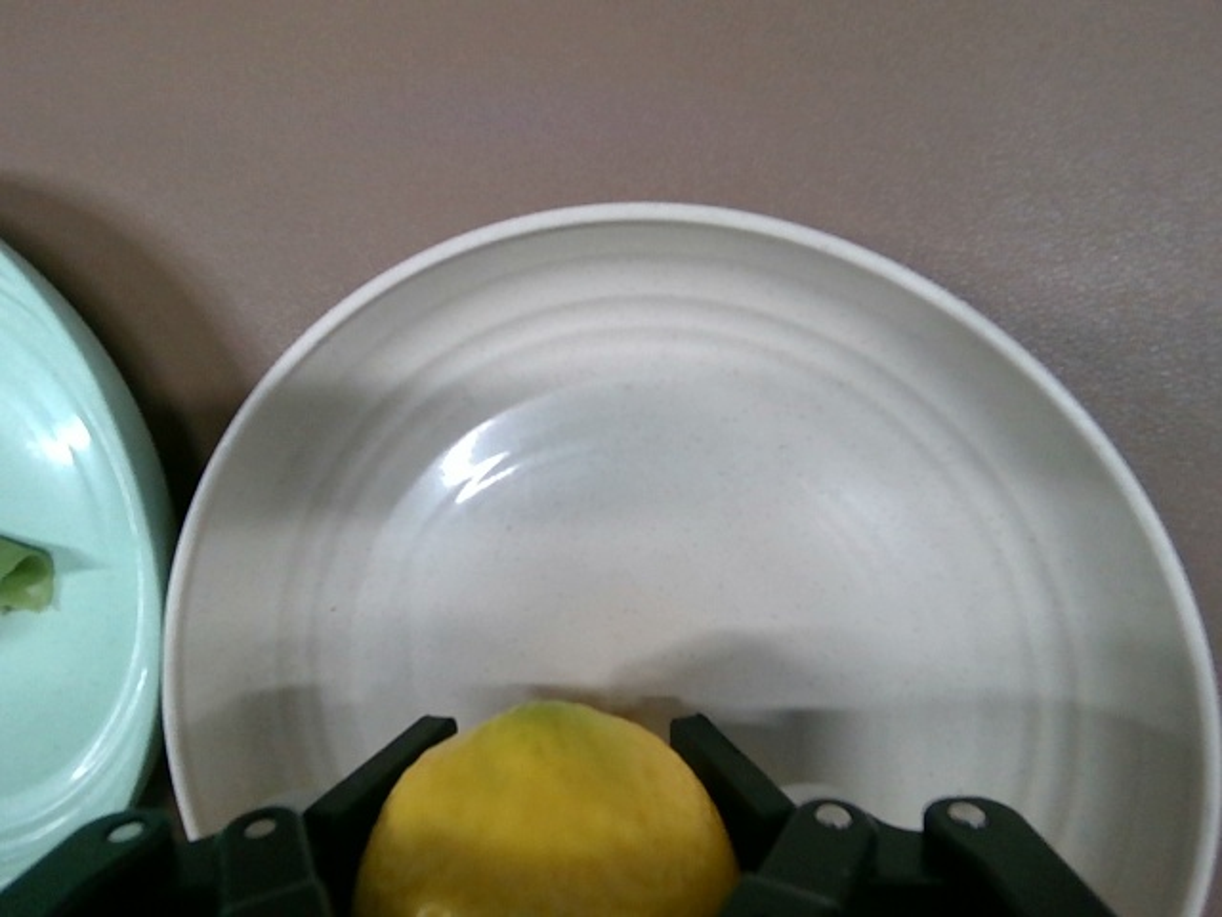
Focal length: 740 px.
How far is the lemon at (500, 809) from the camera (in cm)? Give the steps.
True size ≈ 5.0 cm
Opposite edges: (382, 809), (715, 809)
Size in the image = 715 − 382 = 333 px
Distance = focal length × true size / size in the image = 740 × 5.0 / 333 = 11.1 cm
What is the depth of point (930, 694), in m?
0.144
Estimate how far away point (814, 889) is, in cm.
8.9
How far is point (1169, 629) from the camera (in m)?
0.123
